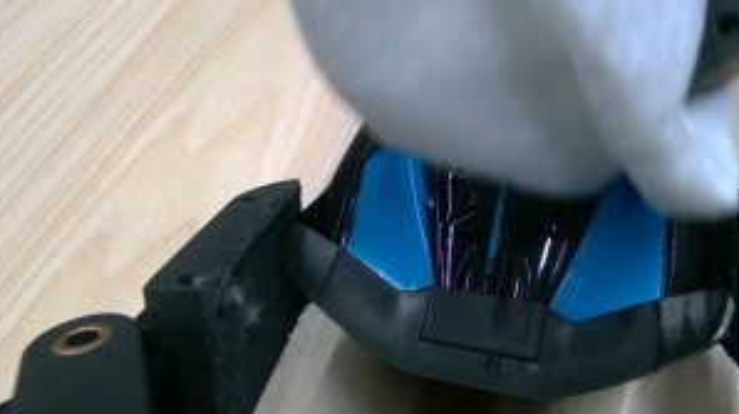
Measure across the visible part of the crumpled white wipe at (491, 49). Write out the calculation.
True span ≈ 4.8 cm
Edges: (311, 49), (698, 49)
Apparent span = 698 − 311 = 387 px
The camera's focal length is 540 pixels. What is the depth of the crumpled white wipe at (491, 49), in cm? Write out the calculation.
Depth = focal length × true span / apparent span = 540 × 4.8 / 387 = 6.7 cm
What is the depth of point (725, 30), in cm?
6.9
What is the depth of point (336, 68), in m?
0.069
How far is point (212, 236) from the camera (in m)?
0.074
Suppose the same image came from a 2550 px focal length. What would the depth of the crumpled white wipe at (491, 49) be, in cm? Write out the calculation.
Depth = focal length × true span / apparent span = 2550 × 4.8 / 387 = 31.6 cm
